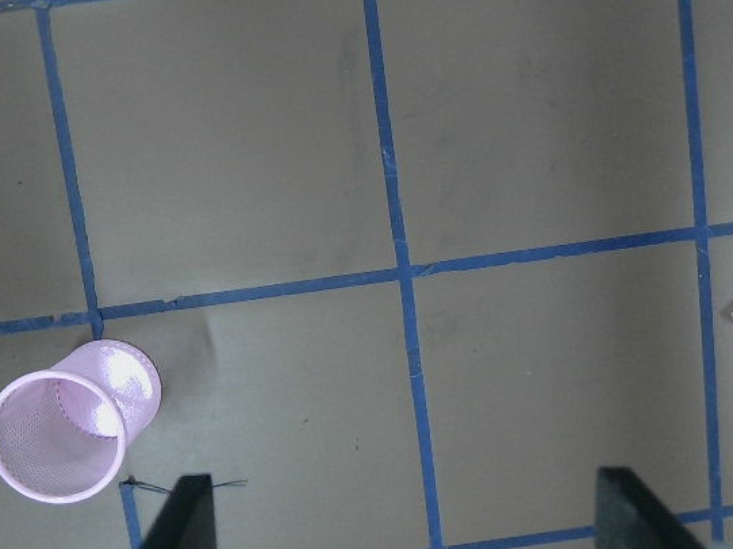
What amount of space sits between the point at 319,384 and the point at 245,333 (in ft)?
0.239

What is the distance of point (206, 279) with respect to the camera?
494 millimetres

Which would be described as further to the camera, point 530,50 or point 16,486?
point 530,50

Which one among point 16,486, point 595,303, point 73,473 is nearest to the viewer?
point 16,486

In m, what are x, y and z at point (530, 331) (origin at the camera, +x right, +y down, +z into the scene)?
(0.132, 0.046, 0.511)

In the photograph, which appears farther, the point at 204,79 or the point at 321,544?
the point at 321,544

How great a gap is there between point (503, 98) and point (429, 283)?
0.154m

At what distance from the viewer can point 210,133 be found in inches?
18.79

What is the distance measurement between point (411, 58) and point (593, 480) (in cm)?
37.4

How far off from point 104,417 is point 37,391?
6.2cm

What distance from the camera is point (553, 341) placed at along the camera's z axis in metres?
0.513

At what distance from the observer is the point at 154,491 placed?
20.40 inches

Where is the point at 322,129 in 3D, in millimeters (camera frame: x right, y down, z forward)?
(-34, -112, 481)

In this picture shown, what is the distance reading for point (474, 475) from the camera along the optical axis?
52.7cm

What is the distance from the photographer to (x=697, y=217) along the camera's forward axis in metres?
0.503

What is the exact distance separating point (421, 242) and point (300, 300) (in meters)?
0.106

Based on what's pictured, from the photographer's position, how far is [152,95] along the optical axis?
1.546 ft

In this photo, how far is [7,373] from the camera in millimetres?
499

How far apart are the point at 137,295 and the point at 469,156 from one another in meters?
0.283

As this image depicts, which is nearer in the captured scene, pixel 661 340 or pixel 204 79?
pixel 204 79

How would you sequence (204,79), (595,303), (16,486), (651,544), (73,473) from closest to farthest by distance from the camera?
(651,544) → (16,486) → (73,473) → (204,79) → (595,303)

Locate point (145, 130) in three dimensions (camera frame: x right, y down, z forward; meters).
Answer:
(-0.169, -0.110, 0.475)

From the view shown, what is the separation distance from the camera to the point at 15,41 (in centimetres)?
46.1
